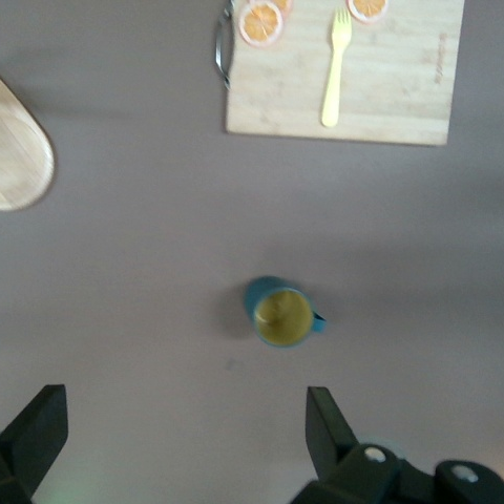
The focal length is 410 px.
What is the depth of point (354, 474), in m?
0.099
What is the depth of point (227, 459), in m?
0.667
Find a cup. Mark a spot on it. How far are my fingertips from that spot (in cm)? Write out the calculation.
Where the fingertips would meet: pixel (186, 410), depth: about 16.4 cm
Cup: pixel (282, 314), depth: about 59.6 cm
Forward = object depth - fingertip depth = 59.6 - 16.4 = 43.2 cm
Right of the fingertips: about 11.4 cm
Down from the fingertips: about 2.2 cm
Straight-line distance = sqrt(forward^2 + right^2 + down^2) = sqrt(43.2^2 + 11.4^2 + 2.2^2) = 44.7 cm
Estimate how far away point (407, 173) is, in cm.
62.1
